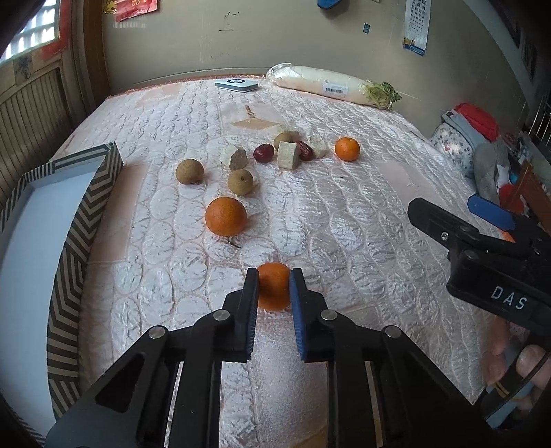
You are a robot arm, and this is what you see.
Operator: Would you say the orange near (226, 215) is wider than 7 centimetres?
Robot: no
Operator: camera frame: the location of the brown round fruit near (190, 171) relative to the orange near (226, 215), as left/right, up/down, forward/back distances? In cm, please.
Robot: 4.6 centimetres to the left, 4.4 centimetres up, 3.7 centimetres forward
